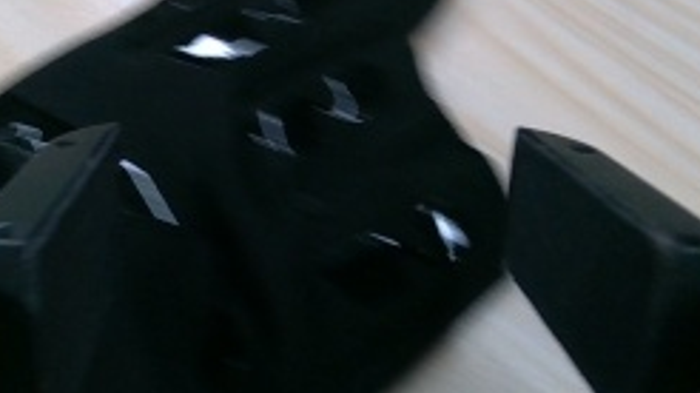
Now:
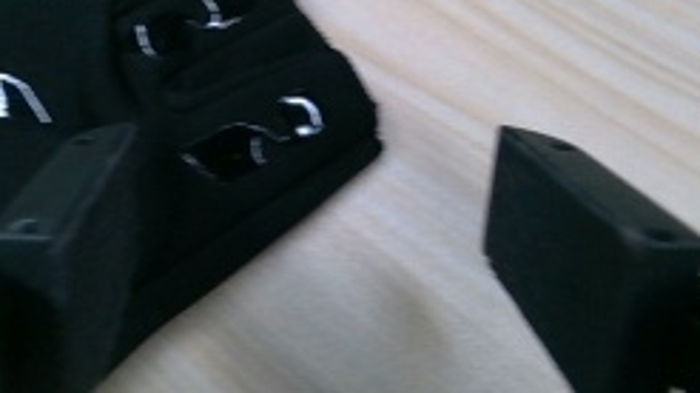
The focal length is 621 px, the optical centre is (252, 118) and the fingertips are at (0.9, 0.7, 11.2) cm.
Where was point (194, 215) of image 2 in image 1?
[327, 343]
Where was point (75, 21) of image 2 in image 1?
[196, 102]
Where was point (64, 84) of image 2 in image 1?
[185, 175]
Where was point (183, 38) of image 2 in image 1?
[310, 127]
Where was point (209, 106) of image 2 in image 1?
[341, 211]
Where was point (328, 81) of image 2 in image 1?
[468, 185]
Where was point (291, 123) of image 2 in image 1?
[432, 239]
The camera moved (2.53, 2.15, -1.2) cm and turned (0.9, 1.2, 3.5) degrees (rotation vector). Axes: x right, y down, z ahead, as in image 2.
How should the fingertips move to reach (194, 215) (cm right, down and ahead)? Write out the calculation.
Same point in image 1: (327, 343)
Lens distortion: small
Corrected for the turn = (327, 343) rotated by (-0.9, -1.2, -3.5) degrees = (328, 349)
Shift in x = 328 - 194 = 134 px
Pixels from centre = 328 - 252 = 76 px
Depth = (focal length · move right - pixels from centre · move ahead) / shift = (621 · 2.53 - 76 · (-1.2)) / 134 = (1571.13 - (-91.2)) / 134 = 1662.33 / 134 = 12.4 cm
Right of the camera = (x - centre x) · depth / focal length = (194 - 252) · 12.4 / 621 = -1.2 cm
Down from the camera = (y - centre y) · depth / focal length = (215 - 118) · 12.4 / 621 = 1.9 cm
Offset = (right, down, depth) - fingertips = (-1.2, 1.9, 12.4) - (0.9, 0.7, 11.2) = (-2.1, 1.2, 1.2) cm
Would closing now pinch that exact spot? maybe
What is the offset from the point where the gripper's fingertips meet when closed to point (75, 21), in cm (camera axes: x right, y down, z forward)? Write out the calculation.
Same point in image 1: (196, 102)
Lens distortion: small
Corrected for the turn = (196, 102) rotated by (-0.9, -1.2, -3.5) degrees = (182, 116)
Shift in x = 182 - 75 = 107 px
Pixels from centre = 182 - 252 = -70 px
Depth = (focal length · move right - pixels from centre · move ahead) / shift = (621 · 2.53 - (-70) · (-1.2)) / 107 = (1571.13 - 84) / 107 = 1487.13 / 107 = 13.9 cm
Right of the camera = (x - centre x) · depth / focal length = (75 - 252) · 13.9 / 621 = -4.0 cm
Down from the camera = (y - centre y) · depth / focal length = (21 - 118) · 13.9 / 621 = -2.2 cm
Offset = (right, down, depth) - fingertips = (-4.0, -2.2, 13.9) - (0.9, 0.7, 11.2) = (-4.9, -2.9, 2.7) cm
Would closing now pinch that exact spot? no
